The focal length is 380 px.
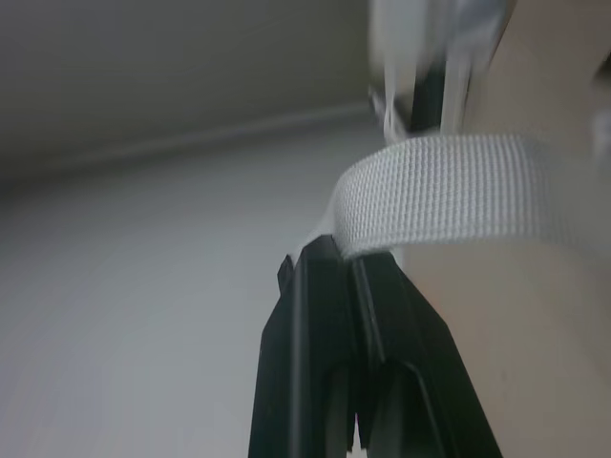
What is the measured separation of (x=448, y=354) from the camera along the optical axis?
0.196 feet

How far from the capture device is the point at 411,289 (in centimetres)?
6.5

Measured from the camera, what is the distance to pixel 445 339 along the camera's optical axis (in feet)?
0.200

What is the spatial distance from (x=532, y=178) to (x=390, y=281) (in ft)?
0.105

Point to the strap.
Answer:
[450,197]

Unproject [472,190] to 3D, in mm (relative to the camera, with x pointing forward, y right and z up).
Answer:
(66, 29, 7)

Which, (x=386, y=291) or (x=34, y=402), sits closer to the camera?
(x=386, y=291)

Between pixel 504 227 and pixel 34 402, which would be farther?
pixel 34 402

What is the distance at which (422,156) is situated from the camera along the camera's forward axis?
0.069 metres

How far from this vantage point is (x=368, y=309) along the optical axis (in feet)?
0.205

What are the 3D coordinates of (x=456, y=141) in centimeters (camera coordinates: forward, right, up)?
(6.9, 2.8, 1.6)

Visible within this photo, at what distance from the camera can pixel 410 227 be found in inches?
2.66

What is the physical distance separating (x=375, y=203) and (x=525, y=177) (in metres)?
0.027

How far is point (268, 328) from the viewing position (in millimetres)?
64

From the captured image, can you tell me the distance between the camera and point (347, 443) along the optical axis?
0.205 ft

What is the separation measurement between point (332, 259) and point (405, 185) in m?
0.019

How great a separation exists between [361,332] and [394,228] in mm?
20
